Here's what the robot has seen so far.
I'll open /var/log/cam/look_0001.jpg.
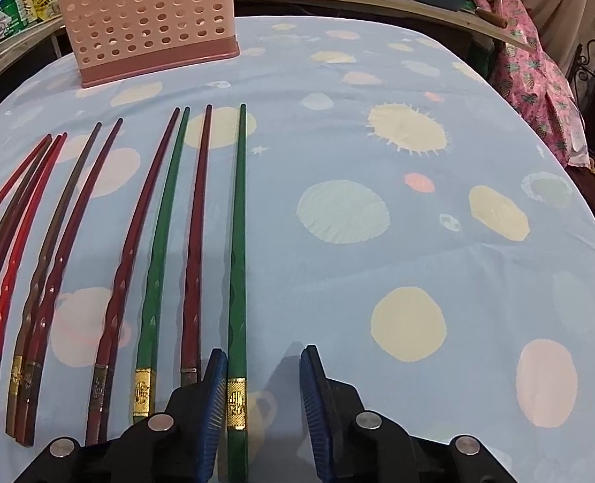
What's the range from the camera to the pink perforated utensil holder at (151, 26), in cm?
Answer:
26.3 cm
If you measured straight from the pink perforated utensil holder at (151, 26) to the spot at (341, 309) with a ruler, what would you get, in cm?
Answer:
32.4 cm
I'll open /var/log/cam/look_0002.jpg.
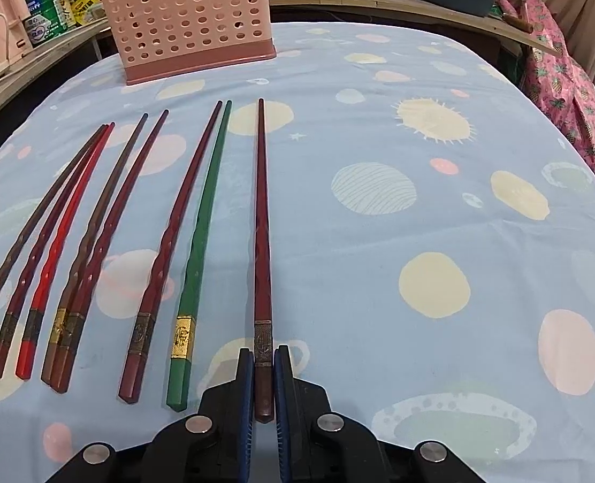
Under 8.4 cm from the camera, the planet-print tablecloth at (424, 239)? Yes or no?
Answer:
No
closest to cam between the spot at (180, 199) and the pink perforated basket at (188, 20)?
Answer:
The spot at (180, 199)
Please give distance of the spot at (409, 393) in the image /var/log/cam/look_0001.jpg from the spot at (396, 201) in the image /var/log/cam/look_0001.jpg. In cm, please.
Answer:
10.4 cm
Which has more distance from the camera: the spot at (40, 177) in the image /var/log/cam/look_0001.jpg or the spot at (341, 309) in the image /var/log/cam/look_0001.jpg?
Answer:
The spot at (40, 177) in the image /var/log/cam/look_0001.jpg
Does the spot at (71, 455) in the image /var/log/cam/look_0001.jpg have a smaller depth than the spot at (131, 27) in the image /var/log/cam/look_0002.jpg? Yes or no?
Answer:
Yes
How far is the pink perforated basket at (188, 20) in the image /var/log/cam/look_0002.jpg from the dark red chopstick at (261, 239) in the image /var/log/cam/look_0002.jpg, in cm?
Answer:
29.2 cm
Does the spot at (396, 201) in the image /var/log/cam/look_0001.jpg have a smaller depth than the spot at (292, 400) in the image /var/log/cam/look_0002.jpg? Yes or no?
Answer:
No
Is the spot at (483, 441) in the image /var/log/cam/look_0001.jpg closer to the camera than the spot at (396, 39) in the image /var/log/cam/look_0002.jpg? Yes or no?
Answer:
Yes
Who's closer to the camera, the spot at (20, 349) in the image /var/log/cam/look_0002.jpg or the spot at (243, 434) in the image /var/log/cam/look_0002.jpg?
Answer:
The spot at (243, 434) in the image /var/log/cam/look_0002.jpg
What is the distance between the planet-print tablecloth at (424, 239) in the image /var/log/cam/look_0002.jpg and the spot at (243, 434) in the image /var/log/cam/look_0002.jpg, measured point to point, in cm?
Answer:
12.7 cm
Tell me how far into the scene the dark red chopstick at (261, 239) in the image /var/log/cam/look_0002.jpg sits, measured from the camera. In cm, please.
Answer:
16.1 cm
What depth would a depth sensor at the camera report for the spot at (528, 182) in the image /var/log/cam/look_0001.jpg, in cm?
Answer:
20.8 cm
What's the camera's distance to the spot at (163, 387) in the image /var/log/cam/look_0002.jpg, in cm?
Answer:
11.5 cm
